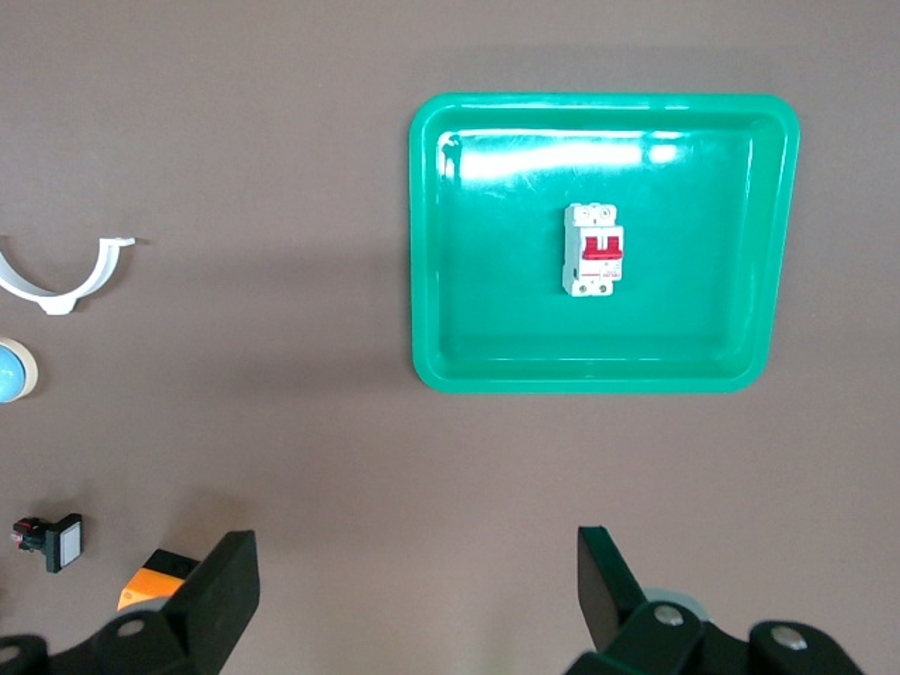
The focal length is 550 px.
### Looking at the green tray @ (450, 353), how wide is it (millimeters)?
It's about 334 millimeters across.

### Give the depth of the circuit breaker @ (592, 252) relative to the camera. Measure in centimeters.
Around 44.3 centimeters.

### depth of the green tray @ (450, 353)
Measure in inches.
That's 20.9 inches.

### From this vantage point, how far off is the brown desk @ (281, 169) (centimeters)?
49.1 centimeters or so.

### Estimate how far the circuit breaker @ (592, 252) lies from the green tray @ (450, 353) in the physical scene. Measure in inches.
6.6 inches

